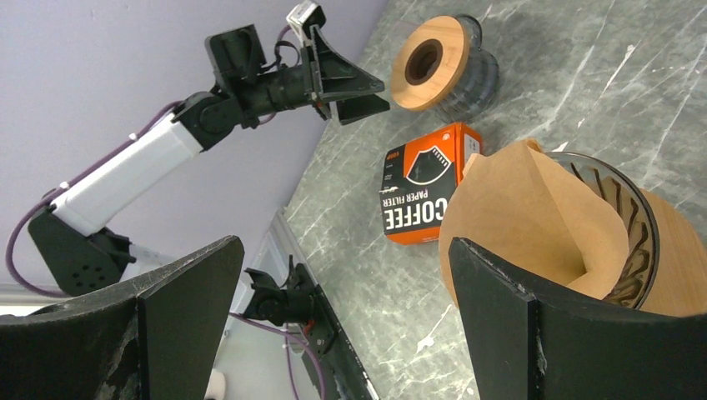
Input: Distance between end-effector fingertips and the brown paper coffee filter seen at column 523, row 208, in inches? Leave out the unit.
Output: 5.5
